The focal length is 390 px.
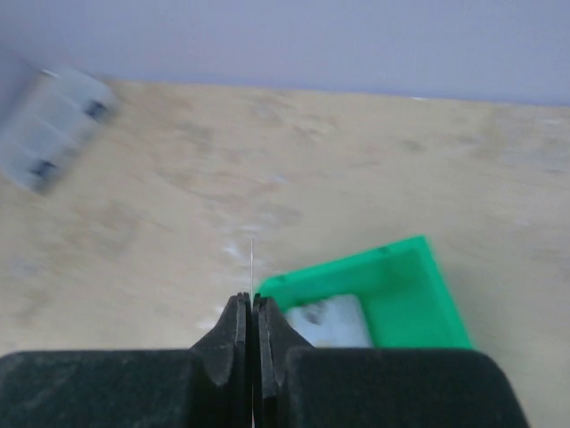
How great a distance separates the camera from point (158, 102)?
1.974 ft

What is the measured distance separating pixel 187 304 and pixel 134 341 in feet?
0.245

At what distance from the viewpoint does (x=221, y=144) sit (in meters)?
0.529

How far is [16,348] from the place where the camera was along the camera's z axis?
468 mm

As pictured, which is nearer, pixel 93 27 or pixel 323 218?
pixel 323 218

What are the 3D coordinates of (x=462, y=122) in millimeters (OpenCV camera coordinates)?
(200, -103, 450)

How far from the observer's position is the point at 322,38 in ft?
1.444

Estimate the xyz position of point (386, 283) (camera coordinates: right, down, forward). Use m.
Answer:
(0.096, 0.067, 0.374)

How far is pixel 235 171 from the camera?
0.502m

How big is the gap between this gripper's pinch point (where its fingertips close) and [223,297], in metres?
0.295

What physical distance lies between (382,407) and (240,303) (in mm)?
97

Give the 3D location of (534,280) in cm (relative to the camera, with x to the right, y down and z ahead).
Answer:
(22.5, 6.0, 36.2)

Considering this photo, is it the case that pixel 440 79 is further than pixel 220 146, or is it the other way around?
pixel 220 146

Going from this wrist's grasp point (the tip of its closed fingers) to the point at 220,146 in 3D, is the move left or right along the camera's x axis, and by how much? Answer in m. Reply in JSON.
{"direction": "left", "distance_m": 0.077}

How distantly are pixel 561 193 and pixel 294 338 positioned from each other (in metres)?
0.400

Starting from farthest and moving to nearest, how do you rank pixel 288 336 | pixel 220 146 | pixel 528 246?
1. pixel 220 146
2. pixel 528 246
3. pixel 288 336

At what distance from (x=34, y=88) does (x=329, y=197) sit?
2.132 feet

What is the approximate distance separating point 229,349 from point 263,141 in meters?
0.448

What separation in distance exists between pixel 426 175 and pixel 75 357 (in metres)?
0.441

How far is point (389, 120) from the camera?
47.6cm

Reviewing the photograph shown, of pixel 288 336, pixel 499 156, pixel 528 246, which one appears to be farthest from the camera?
pixel 499 156

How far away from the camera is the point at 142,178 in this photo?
0.539 meters

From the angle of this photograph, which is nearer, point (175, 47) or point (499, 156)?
point (499, 156)

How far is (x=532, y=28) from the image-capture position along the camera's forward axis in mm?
358

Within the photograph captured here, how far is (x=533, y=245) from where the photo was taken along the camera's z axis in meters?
0.375

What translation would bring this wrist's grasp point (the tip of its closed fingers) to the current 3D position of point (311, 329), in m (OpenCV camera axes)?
(0.037, 0.072, 0.222)

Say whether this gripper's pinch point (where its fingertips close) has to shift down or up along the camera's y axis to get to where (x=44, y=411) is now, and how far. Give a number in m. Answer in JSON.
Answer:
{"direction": "up", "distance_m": 0.022}
